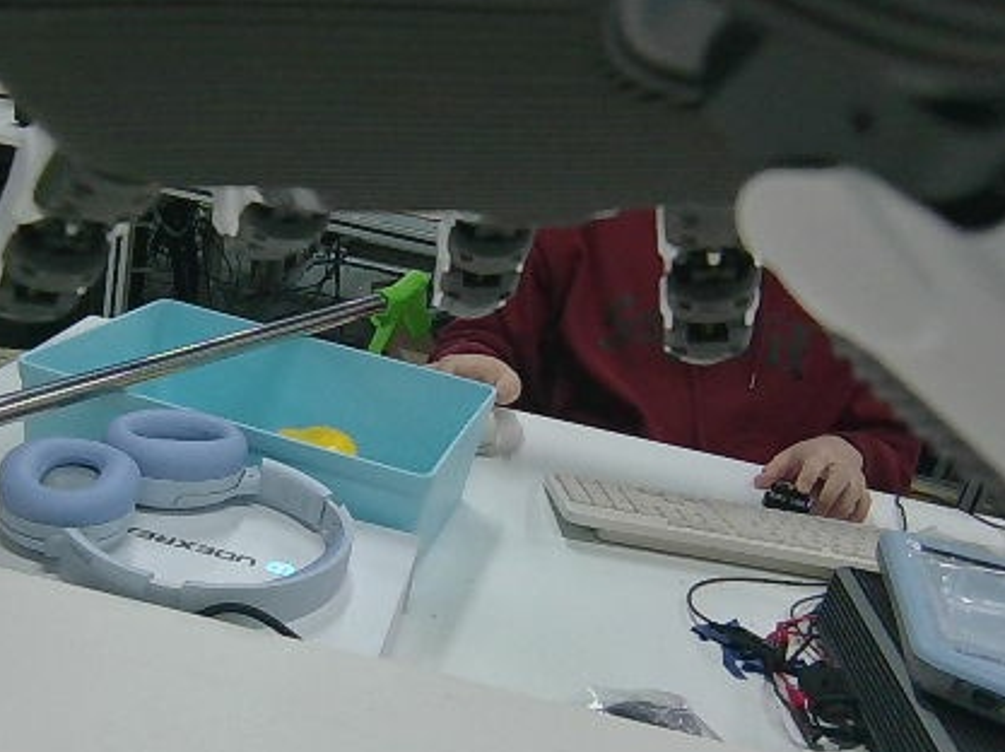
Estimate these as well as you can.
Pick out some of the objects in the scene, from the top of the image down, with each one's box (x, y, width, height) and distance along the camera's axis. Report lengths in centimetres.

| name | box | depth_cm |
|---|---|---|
| light blue plastic bin | [19, 301, 475, 241] | 95.2 |
| yellow object | [280, 424, 79, 32] | 86.4 |
| white keyboard | [545, 472, 337, 106] | 95.4 |
| clear plastic bag | [588, 687, 133, 53] | 69.6 |

